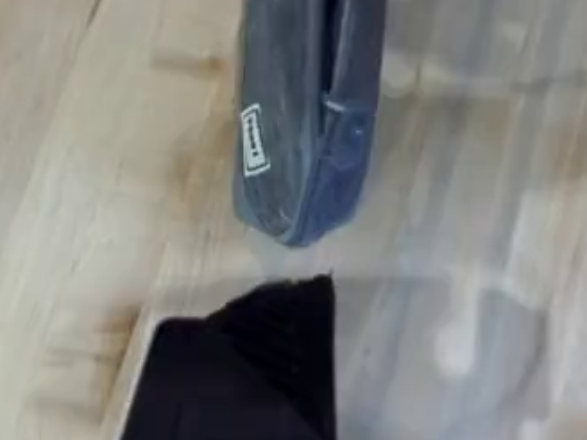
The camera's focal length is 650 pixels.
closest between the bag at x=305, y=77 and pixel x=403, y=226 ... The bag at x=305, y=77.
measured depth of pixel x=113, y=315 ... 16 inches.
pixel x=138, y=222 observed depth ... 16 inches.
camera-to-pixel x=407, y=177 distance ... 16 inches.
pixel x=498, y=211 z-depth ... 16 inches.
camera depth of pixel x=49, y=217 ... 16 inches.
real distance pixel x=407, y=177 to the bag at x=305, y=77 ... 5 inches.
